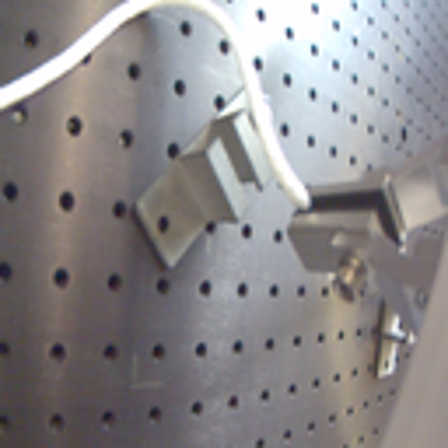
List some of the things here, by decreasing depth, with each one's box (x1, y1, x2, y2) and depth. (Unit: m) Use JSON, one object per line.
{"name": "metal bracket", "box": [374, 301, 416, 378], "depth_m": 0.285}
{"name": "metal bracket", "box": [136, 94, 270, 266], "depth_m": 0.162}

